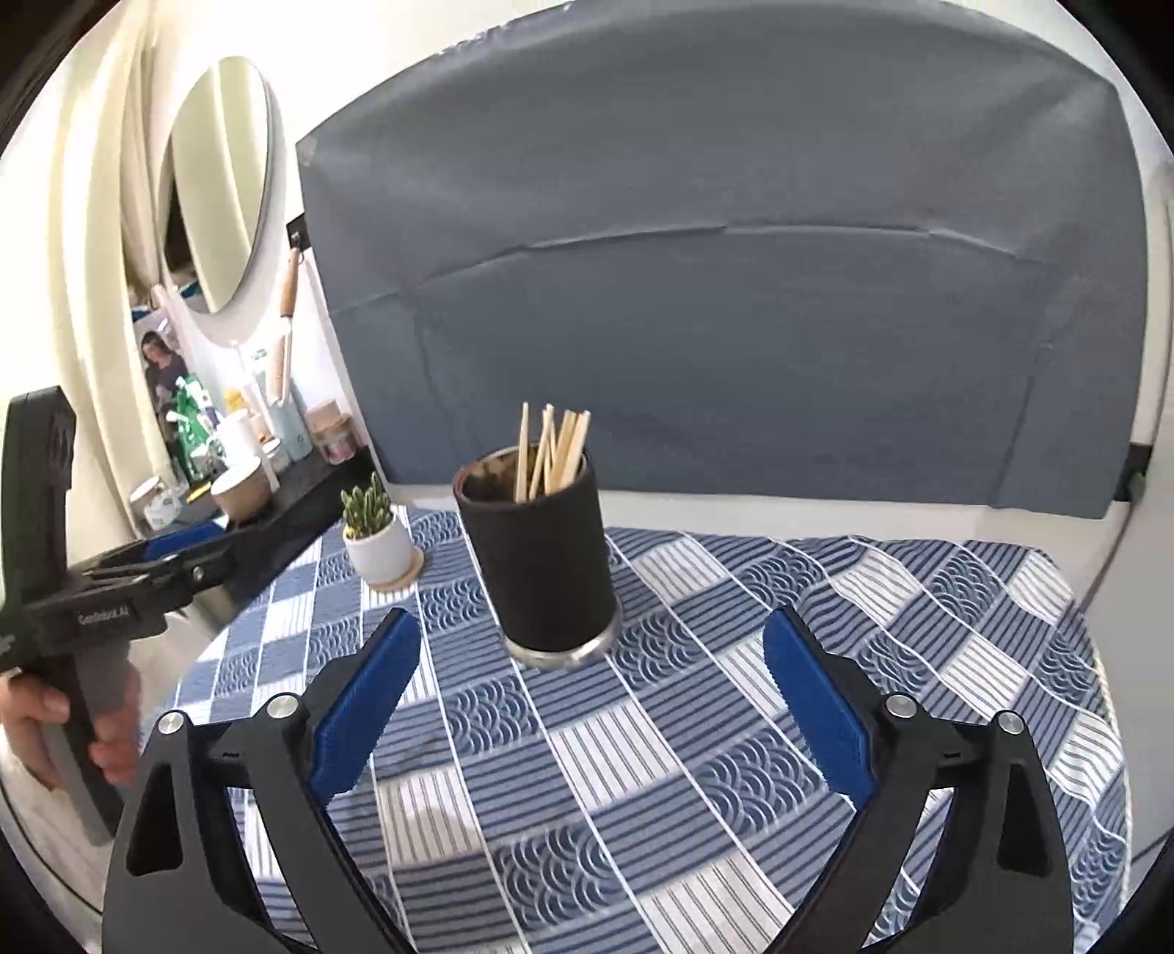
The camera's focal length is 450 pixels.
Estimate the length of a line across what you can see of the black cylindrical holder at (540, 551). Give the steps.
Actual size ≈ 9.9 cm
Edges: (481, 574), (604, 537)
Apparent size = √((604 - 481)² + (574 - 537)²) = 128 px
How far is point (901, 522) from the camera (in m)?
0.432
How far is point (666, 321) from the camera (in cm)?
44.1
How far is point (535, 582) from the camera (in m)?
0.326
